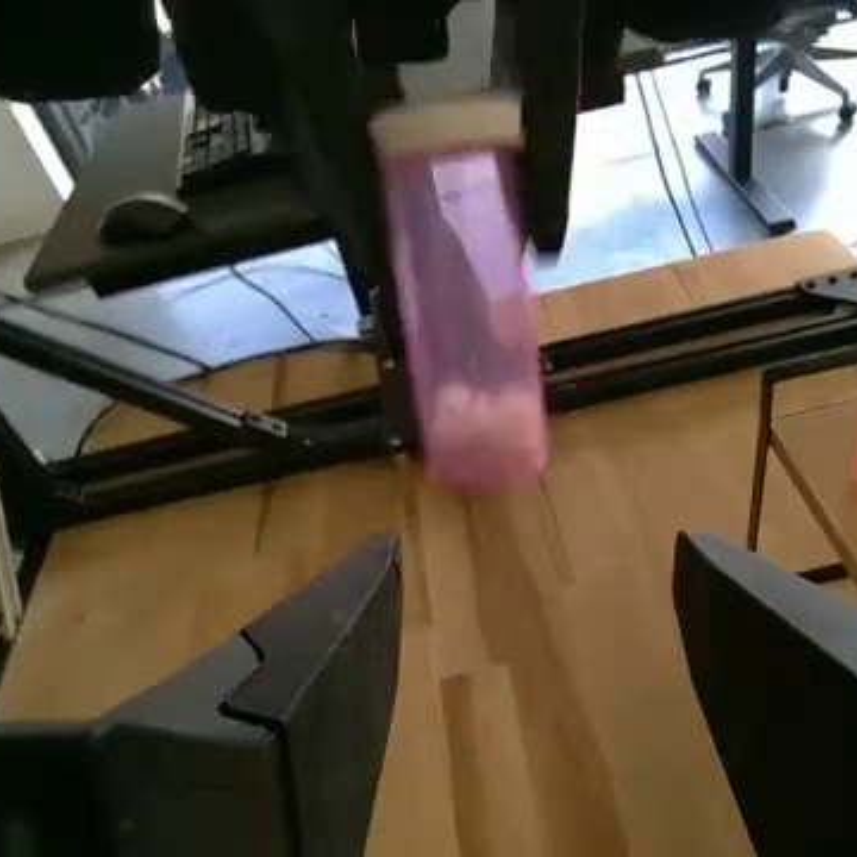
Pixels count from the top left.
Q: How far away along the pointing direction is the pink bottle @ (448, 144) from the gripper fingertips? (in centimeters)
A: 4.7 cm
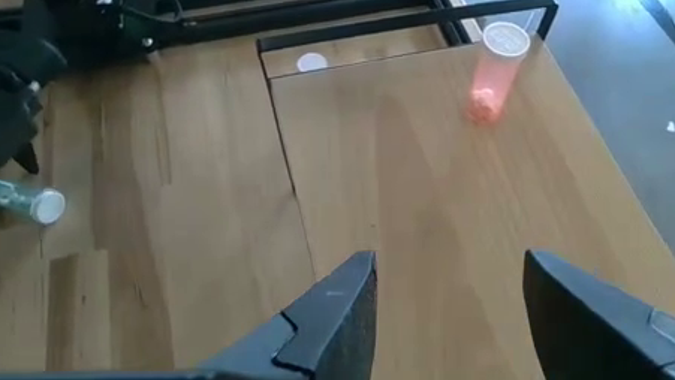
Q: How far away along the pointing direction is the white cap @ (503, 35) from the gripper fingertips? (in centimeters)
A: 18.5 cm
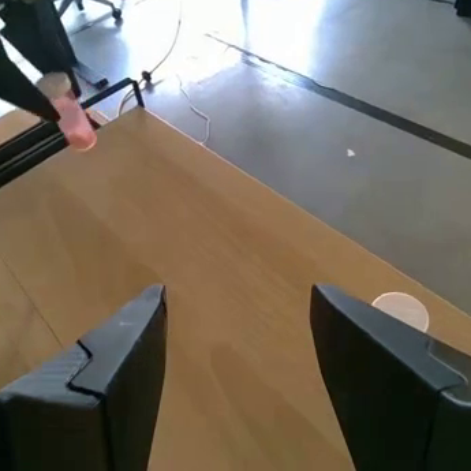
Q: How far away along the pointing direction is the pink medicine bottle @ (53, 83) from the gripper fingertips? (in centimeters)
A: 27.5 cm
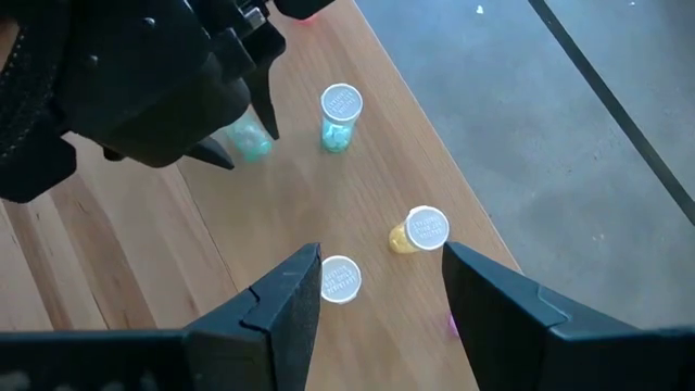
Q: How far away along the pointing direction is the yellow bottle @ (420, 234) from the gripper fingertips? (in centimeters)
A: 9.3 cm
